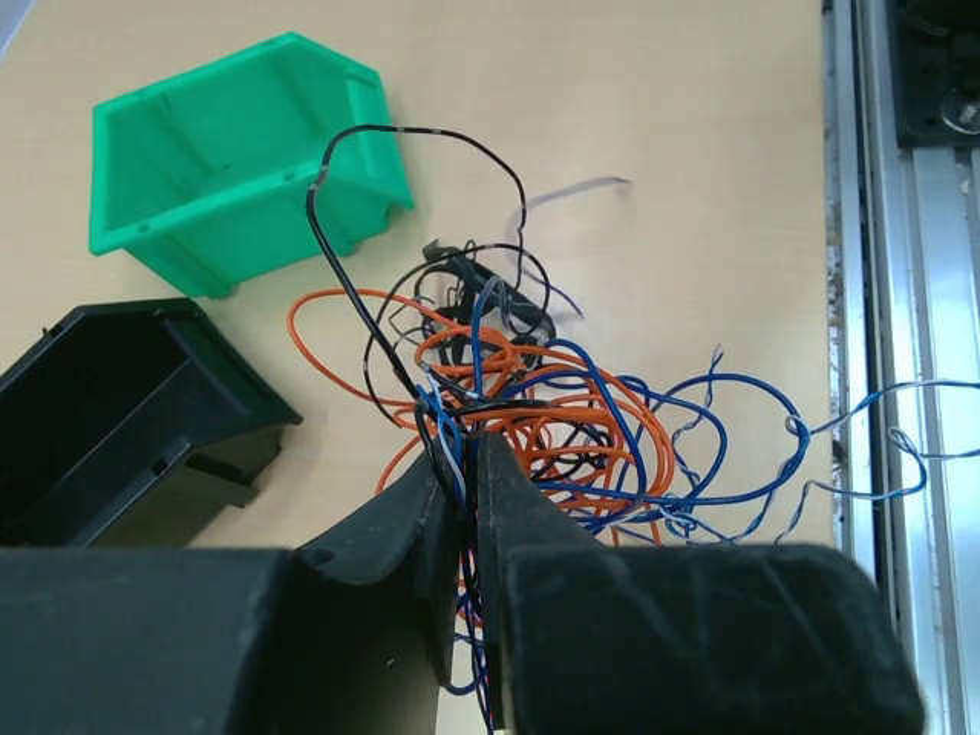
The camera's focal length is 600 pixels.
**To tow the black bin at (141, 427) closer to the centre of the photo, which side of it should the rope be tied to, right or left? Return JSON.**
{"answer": "right"}

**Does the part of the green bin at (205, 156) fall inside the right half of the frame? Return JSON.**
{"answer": "no"}

